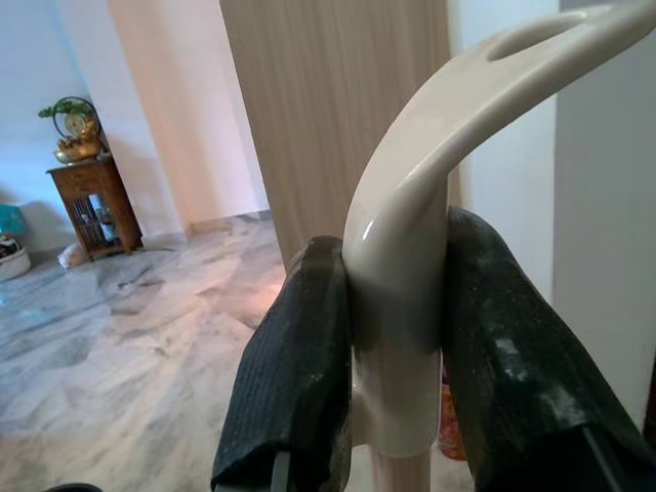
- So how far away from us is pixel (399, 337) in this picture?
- 8.0 cm
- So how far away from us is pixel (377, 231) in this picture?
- 7.0 cm
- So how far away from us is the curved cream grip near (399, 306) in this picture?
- 7.6 cm
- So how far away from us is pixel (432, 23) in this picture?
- 80.3 cm
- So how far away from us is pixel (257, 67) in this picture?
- 83.6 cm
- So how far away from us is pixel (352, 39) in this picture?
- 81.3 cm
